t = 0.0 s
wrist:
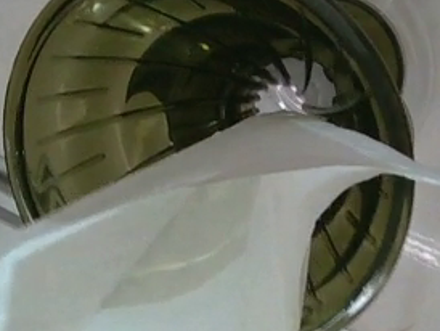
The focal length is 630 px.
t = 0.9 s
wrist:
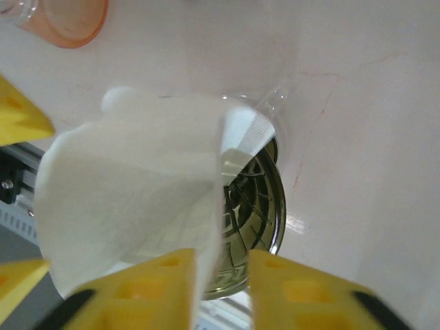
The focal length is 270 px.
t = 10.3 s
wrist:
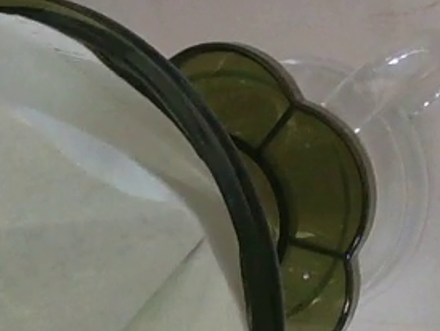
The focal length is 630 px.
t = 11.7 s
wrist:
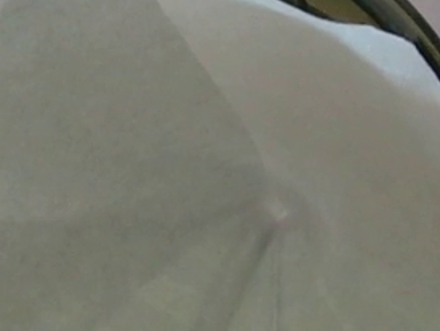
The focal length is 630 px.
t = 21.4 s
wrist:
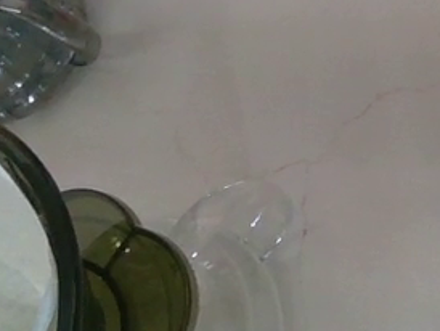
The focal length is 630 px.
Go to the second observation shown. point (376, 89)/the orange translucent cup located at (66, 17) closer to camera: point (376, 89)
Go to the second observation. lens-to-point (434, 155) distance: 25.1 centimetres
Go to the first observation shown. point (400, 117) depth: 13.5 centimetres
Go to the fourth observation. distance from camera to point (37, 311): 12.6 centimetres
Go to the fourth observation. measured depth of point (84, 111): 11.0 centimetres
